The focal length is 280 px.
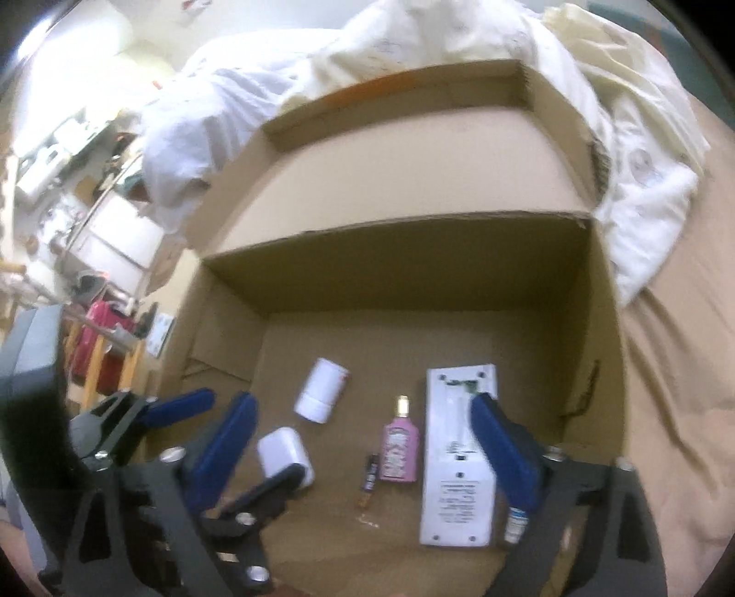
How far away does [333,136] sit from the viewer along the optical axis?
0.817 feet

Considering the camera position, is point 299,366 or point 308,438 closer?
point 308,438

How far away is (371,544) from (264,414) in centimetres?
15.1

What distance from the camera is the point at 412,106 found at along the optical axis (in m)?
0.209

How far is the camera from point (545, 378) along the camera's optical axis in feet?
0.532

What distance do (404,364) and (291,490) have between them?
0.124 meters

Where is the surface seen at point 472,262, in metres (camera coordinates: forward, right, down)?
(0.148, 0.059, -0.031)

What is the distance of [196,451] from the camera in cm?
7.0

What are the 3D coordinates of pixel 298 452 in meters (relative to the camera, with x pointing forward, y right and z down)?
(0.199, -0.053, 0.104)

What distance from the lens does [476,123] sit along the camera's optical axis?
0.168 meters

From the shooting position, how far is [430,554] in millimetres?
139

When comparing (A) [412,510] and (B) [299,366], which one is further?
(B) [299,366]

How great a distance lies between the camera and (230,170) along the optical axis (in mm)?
233

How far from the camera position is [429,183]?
142mm

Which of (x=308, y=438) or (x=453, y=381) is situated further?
(x=308, y=438)

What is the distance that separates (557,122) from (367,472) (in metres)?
0.269

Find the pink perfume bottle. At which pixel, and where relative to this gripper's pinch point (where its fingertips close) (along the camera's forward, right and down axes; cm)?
[401, 441], offset (4.4, 2.2, 4.5)

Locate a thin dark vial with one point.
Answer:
[369, 480]

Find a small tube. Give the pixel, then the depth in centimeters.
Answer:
(517, 521), 11.7 centimeters

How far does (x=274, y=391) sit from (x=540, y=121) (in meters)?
0.325
